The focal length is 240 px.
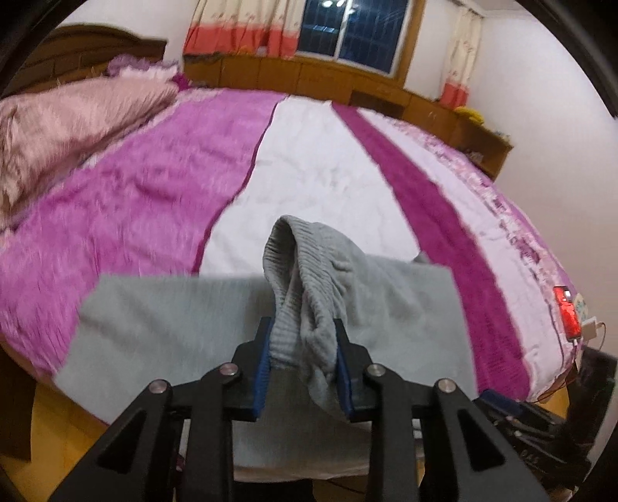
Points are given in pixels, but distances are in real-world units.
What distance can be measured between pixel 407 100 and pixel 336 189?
2361mm

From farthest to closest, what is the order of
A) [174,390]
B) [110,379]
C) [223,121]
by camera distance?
[223,121]
[110,379]
[174,390]

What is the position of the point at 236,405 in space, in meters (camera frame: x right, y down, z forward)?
(-0.020, 0.045, 0.063)

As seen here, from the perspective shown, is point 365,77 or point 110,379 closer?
point 110,379

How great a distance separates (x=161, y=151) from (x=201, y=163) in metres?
0.14

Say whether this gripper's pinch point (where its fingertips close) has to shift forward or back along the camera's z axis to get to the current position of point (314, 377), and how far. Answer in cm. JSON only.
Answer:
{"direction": "back", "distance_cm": 3.6}

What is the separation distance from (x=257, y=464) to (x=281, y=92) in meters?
2.50

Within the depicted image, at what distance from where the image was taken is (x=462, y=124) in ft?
5.39

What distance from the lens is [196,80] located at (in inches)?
66.31

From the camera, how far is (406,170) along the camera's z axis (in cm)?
55.7

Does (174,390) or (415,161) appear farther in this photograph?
(415,161)

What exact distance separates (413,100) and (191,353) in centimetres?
273.0

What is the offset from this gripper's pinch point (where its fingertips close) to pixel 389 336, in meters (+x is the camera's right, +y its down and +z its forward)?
(0.071, 0.022, 0.038)

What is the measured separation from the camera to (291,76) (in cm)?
173.9

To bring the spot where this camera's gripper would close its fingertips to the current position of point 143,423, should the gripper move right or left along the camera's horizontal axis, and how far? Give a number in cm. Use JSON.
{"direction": "left", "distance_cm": 4.8}

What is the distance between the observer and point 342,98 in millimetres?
1898

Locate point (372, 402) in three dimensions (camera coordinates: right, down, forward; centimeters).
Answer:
(2.4, 4.5, 6.5)

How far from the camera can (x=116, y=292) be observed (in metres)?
0.17

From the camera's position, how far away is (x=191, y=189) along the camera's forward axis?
333 millimetres

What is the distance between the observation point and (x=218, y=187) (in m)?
0.36

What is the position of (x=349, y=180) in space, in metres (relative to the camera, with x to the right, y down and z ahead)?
(0.100, -0.164, 0.442)

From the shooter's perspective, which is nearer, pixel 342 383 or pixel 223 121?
pixel 342 383

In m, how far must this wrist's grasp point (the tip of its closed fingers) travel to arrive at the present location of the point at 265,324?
0.02

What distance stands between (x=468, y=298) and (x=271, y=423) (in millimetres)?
299

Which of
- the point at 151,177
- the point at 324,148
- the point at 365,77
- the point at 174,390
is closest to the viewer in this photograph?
the point at 174,390

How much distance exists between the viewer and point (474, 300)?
0.27 metres
